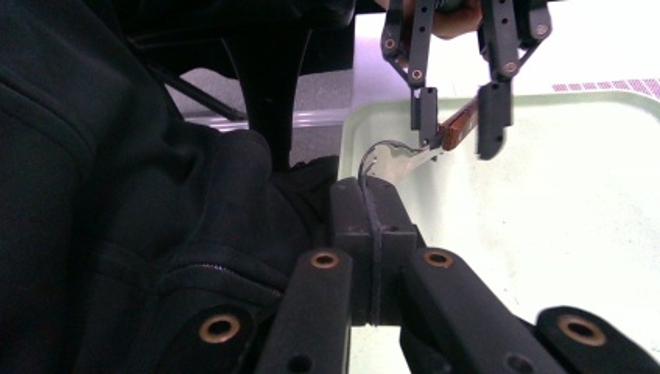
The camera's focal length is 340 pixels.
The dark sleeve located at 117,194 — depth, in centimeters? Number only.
24.0
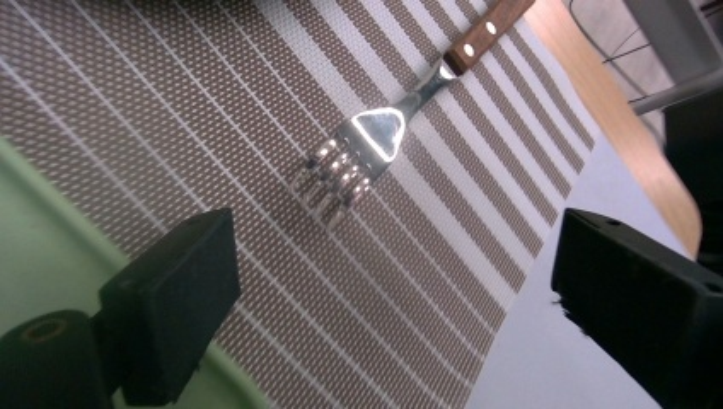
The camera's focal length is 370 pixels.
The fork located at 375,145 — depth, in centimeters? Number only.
14.4
